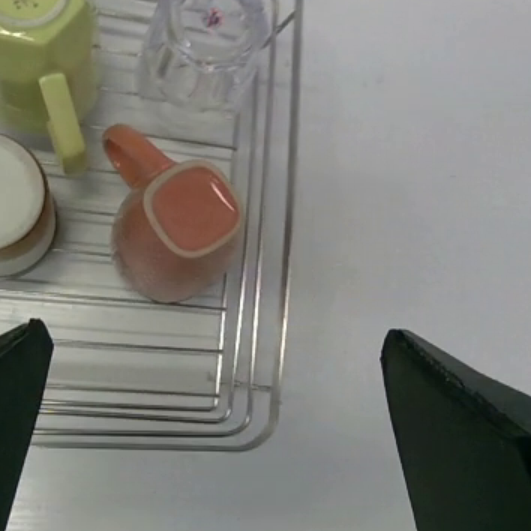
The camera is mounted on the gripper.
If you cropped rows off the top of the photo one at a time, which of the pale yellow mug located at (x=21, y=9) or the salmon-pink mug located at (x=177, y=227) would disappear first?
the pale yellow mug

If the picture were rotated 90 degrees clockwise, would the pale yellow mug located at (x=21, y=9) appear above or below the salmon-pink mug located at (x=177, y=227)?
above

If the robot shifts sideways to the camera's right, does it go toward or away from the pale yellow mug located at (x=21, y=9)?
away from

